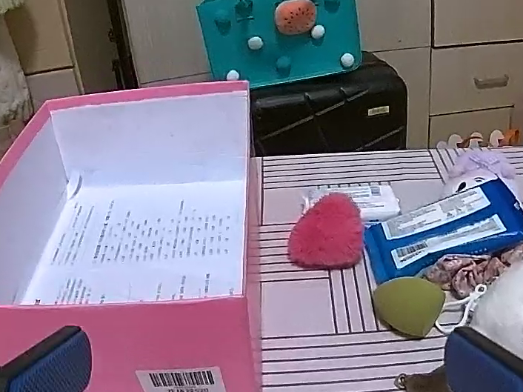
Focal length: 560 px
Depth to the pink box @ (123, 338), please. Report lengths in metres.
0.278 m

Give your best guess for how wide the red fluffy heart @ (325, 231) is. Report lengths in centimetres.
5.6 cm

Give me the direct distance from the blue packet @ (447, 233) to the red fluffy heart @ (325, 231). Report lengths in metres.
0.094 m

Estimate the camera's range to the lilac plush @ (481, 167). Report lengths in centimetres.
46.6 cm

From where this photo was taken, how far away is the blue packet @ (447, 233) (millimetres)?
405 mm

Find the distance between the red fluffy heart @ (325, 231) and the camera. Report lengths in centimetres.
42.2 cm

